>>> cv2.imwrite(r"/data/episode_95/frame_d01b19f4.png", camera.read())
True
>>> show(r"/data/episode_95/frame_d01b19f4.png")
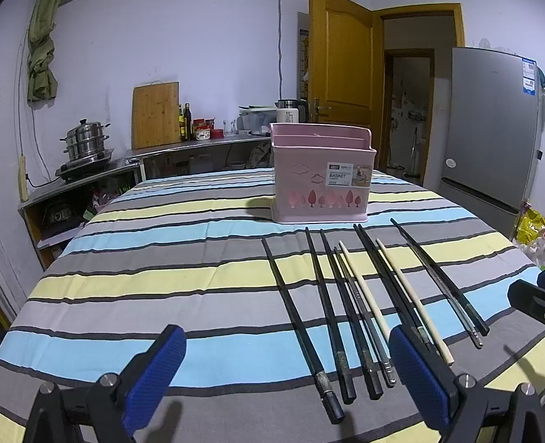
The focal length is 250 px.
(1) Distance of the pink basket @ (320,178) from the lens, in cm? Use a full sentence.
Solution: The distance between the lens and the pink basket @ (320,178) is 33.8 cm.
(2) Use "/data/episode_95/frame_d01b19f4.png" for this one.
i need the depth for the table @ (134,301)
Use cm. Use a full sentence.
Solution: The z-distance from the camera to the table @ (134,301) is 21.0 cm.
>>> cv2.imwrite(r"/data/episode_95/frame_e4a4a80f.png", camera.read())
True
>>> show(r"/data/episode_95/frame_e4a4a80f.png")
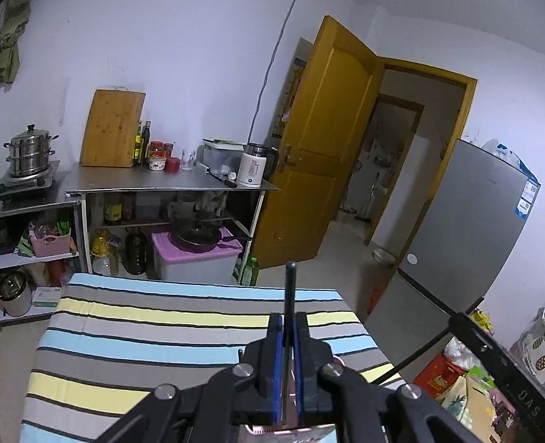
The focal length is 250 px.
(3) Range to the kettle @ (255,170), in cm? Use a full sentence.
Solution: The camera is separated from the kettle @ (255,170) by 138.8 cm.
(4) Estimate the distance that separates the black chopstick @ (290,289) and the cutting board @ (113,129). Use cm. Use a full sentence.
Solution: The real-world distance between the black chopstick @ (290,289) and the cutting board @ (113,129) is approximately 146.6 cm.
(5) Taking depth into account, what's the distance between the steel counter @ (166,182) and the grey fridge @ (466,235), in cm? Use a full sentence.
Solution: As the crow flies, the steel counter @ (166,182) to the grey fridge @ (466,235) is 146.1 cm.
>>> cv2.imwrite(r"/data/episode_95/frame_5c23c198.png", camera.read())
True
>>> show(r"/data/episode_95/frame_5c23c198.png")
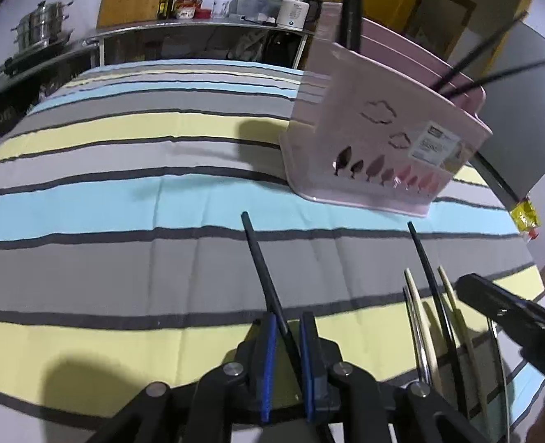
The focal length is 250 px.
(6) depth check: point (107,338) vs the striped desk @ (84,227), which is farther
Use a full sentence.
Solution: Between point (107,338) and the striped desk @ (84,227), the object deeper in the scene is the striped desk @ (84,227).
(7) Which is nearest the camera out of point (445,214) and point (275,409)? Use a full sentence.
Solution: Comparing how far point (445,214) and point (275,409) are from the camera, the nearer is point (275,409).
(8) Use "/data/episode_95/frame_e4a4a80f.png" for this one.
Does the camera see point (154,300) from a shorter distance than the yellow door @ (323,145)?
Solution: yes
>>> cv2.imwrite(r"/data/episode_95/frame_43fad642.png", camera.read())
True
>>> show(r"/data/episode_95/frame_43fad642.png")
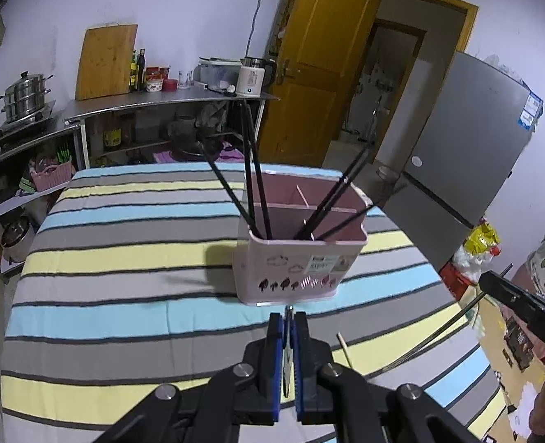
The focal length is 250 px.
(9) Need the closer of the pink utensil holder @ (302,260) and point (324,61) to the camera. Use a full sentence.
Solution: Between the pink utensil holder @ (302,260) and point (324,61), the lens is nearest to the pink utensil holder @ (302,260).
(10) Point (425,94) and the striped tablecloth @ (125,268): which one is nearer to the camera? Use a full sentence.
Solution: Of the two, point (425,94) and the striped tablecloth @ (125,268), the one nearest the camera is the striped tablecloth @ (125,268).
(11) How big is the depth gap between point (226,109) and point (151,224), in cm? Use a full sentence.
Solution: The range offset of point (226,109) beyond point (151,224) is 123.0 cm.
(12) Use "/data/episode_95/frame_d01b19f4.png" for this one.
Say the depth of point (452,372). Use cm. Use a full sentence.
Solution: Along the camera's viewing axis, point (452,372) is 5.6 cm out.
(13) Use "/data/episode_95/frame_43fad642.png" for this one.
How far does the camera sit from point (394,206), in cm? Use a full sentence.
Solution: The depth at point (394,206) is 127.9 cm.
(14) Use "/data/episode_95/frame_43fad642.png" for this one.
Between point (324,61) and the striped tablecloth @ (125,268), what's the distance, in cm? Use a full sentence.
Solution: A string stretched from point (324,61) to the striped tablecloth @ (125,268) would measure 184.7 cm.
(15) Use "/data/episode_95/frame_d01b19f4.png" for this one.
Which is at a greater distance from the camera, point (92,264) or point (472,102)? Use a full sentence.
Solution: Between point (92,264) and point (472,102), the one lying at greater depth is point (472,102).
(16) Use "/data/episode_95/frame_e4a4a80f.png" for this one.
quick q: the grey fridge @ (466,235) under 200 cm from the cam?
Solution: yes
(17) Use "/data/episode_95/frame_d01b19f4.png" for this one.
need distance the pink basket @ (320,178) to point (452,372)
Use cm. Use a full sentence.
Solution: A straight line from the pink basket @ (320,178) to point (452,372) would be 30.2 cm long.
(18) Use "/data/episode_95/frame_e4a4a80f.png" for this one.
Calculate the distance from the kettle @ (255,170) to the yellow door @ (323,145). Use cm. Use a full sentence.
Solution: The Euclidean distance from the kettle @ (255,170) to the yellow door @ (323,145) measures 65.1 cm.
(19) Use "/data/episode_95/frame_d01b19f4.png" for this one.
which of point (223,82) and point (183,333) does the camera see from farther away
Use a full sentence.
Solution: Between point (223,82) and point (183,333), the object deeper in the scene is point (223,82).
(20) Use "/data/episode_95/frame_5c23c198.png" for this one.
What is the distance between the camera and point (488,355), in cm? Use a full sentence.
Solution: The depth of point (488,355) is 12.7 cm.
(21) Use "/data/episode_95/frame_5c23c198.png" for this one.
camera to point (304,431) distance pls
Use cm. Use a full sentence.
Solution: The distance between the lens and point (304,431) is 8.6 cm.
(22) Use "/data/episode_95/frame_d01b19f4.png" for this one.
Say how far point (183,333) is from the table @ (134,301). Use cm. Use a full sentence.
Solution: Going straight from point (183,333) to the table @ (134,301) covers 14.7 cm.
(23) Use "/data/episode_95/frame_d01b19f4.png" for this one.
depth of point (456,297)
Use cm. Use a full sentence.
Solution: The z-distance from the camera to point (456,297) is 20.0 cm.
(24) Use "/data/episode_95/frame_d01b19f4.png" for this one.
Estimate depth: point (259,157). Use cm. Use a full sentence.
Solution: The distance between the lens and point (259,157) is 181.3 cm.
